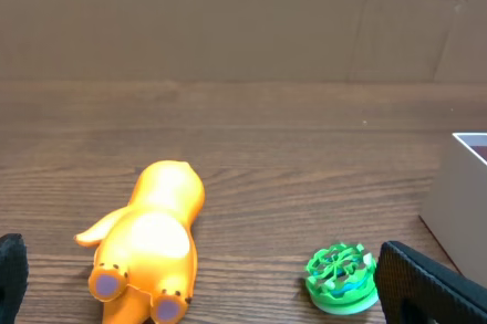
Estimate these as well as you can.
(1) Which way, and how far, should the hand shift sideways to be centered on the green disc toy at x=341, y=267 in centimeters? Count right as positive.
Solution: 9.5
(2) How far into the scene is the orange plush toy at x=142, y=279, counting from the camera in centimeters?
Solution: 20.9
(3) Horizontal and vertical move so the jaws point at the orange plush toy at x=142, y=279 in centimeters? Positive means right and down.
Solution: [-3.6, 10.0]
(4) Estimate how far from the lens the green disc toy at x=341, y=267 is. Measure in centimeters.
Solution: 24.7
